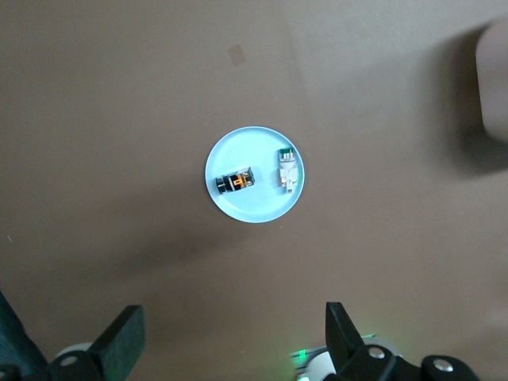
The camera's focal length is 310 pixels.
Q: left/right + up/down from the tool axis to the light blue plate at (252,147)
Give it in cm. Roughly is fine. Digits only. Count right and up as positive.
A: [0, 11]
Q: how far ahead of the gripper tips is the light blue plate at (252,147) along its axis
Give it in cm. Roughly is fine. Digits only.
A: 42
